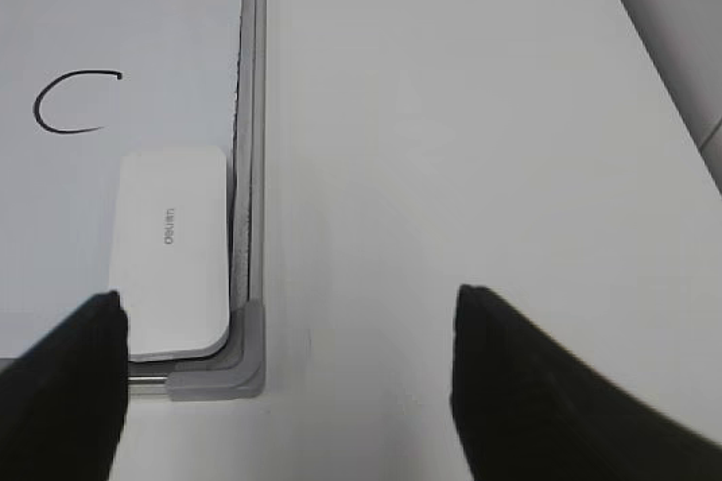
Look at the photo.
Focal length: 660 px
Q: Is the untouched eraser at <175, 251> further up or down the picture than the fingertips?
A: Up.
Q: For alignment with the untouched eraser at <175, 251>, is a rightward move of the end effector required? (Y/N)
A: N.
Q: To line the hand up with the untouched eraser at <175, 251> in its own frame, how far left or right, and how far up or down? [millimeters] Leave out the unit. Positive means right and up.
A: [-57, -100]
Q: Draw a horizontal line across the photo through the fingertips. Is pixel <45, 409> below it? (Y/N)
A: Y.
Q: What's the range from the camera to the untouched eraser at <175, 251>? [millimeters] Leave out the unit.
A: 353
